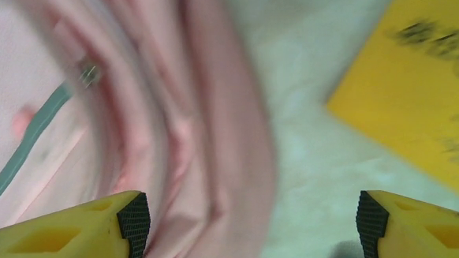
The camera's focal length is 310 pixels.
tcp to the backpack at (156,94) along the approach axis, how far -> Something like 3.3 inches.
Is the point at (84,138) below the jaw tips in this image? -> No.
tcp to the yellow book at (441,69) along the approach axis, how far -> Something like 2.6 inches.
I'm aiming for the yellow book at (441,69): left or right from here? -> The answer is right.
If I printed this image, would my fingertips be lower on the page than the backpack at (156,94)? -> Yes.
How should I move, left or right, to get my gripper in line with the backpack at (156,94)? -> Confirmed: left.
